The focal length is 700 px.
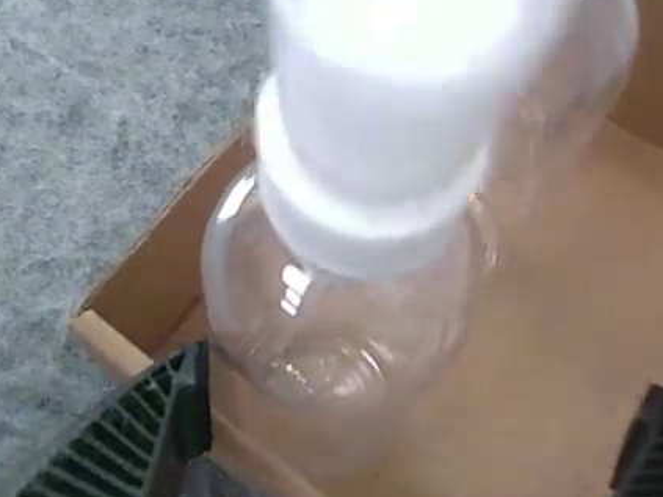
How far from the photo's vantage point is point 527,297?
0.644 ft

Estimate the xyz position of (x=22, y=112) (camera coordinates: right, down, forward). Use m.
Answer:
(-0.096, -0.042, 0.213)

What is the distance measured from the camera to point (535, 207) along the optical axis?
20.9 cm

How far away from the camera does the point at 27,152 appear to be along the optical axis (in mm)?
207

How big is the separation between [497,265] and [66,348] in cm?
11.9

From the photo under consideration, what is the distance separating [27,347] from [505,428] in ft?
0.41

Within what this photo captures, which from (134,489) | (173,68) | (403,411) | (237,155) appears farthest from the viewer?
(173,68)

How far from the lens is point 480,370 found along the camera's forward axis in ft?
0.61

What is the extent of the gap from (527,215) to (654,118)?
0.05m

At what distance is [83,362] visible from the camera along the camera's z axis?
0.593 ft

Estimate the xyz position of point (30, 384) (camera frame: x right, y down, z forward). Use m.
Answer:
(-0.077, 0.035, 0.177)

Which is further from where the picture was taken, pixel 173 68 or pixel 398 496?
pixel 173 68

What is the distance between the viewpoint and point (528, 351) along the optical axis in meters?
0.19

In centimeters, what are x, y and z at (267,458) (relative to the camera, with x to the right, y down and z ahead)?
(-1.1, 3.6, 12.0)

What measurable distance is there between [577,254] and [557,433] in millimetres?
51

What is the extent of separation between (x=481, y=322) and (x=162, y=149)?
106mm

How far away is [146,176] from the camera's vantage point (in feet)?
0.68

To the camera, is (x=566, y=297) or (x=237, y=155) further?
(x=566, y=297)

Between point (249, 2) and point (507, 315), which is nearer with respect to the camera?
point (507, 315)

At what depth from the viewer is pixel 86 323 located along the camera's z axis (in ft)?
0.41

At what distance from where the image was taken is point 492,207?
0.21m

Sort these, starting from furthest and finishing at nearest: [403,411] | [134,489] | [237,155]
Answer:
[403,411], [237,155], [134,489]

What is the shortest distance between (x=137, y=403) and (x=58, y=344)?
88mm
